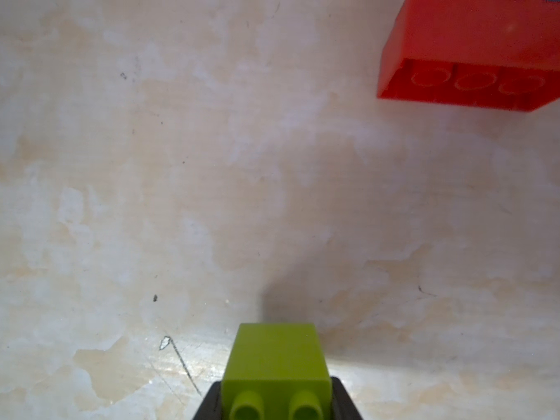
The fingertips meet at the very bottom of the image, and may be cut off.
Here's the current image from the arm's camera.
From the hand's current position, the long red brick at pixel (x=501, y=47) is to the right.
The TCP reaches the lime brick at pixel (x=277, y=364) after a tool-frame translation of 0 millimeters to the left, 16 millimeters up and 1 millimeter back.
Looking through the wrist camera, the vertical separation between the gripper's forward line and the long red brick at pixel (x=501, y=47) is 99 millimeters up.
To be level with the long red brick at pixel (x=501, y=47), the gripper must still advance 47 millimeters.
